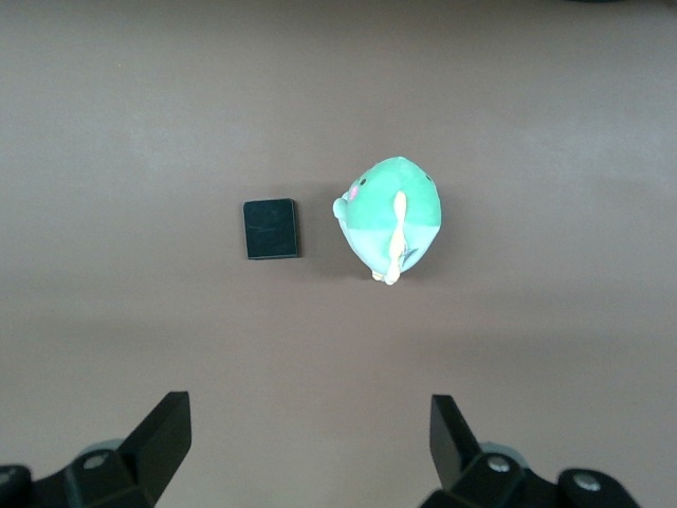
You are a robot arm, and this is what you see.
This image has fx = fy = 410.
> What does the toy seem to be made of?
Soft plush fabric
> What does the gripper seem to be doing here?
It seems to be approaching objects on a flat surface, perhaps to pick one up.
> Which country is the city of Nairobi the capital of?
Nairobi is the capital of Kenya.
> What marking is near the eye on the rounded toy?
A pink cheek spot
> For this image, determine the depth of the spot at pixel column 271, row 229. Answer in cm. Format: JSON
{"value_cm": 58}
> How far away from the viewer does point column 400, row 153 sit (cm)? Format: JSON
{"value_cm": 58}
